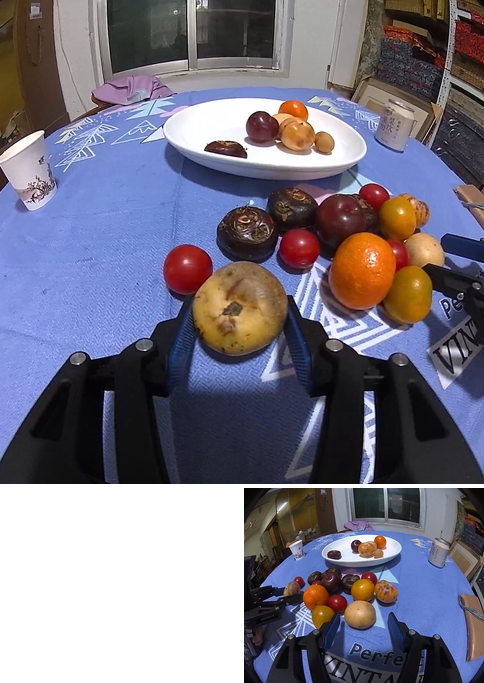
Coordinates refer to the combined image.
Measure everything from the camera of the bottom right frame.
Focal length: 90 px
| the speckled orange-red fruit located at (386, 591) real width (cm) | 4 |
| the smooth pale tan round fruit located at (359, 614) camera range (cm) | 11 |
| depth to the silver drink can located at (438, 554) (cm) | 20 |
